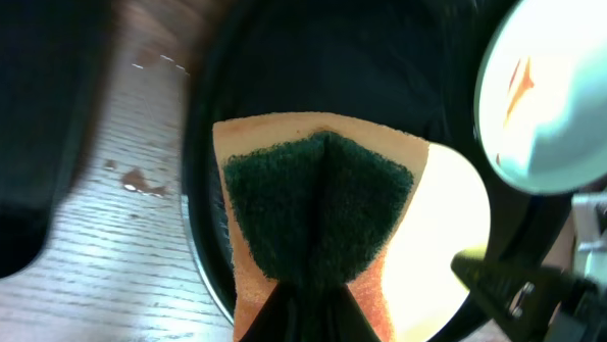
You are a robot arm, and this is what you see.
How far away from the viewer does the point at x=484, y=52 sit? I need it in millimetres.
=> ~258 millimetres
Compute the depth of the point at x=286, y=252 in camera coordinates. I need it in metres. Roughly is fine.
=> ~0.08 metres
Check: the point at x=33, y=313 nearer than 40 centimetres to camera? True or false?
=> true
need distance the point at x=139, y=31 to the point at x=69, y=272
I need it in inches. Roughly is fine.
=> ~6 inches
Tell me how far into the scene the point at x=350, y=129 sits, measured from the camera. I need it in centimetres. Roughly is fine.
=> ~9 centimetres
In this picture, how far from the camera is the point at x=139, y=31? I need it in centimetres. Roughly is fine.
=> ~18 centimetres
